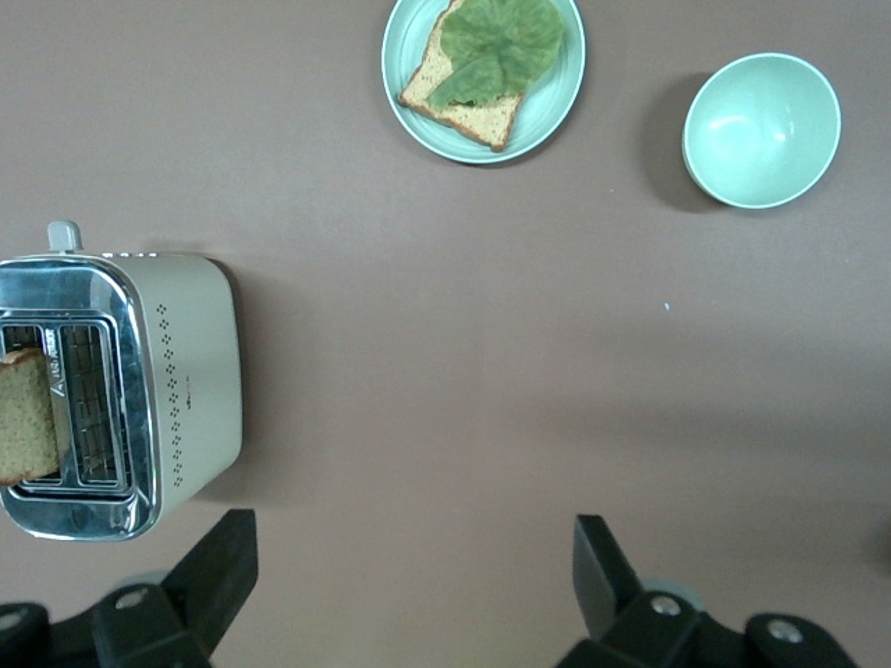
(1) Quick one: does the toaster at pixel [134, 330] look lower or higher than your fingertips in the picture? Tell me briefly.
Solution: In the picture, the toaster at pixel [134, 330] appears higher than the fingertips.
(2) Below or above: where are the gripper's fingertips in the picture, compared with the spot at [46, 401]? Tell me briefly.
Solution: The gripper's fingertips appear below the spot at [46, 401] in the picture.
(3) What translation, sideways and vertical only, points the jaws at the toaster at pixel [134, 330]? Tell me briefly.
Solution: Approximately 9.9 inches left and 1.8 inches up.
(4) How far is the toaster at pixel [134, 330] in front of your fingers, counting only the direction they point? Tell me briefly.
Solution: Still 11.2 inches.
